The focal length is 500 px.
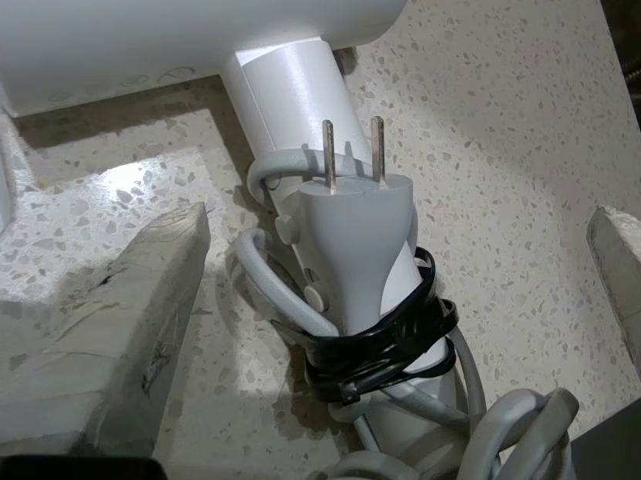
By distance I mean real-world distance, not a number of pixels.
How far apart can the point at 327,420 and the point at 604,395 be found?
159mm

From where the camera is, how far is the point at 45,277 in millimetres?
153

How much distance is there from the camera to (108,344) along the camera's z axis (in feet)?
0.26

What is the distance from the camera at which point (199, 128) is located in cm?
18.3

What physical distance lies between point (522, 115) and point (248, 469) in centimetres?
21.9

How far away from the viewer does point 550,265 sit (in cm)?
24.7

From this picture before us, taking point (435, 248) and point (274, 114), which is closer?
point (274, 114)

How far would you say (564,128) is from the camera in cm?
27.6

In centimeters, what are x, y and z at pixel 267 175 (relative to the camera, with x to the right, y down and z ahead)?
(-1.5, -2.0, 15.2)

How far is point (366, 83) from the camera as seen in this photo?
0.22m

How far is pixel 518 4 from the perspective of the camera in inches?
11.09

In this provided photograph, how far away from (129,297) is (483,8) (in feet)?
0.84

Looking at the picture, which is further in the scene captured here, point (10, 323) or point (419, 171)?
point (419, 171)

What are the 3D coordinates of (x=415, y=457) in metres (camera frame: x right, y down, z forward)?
(0.030, 0.067, 0.150)

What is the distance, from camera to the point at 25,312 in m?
0.15

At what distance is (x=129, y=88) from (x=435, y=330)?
0.382 feet

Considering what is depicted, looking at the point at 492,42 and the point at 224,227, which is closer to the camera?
the point at 224,227

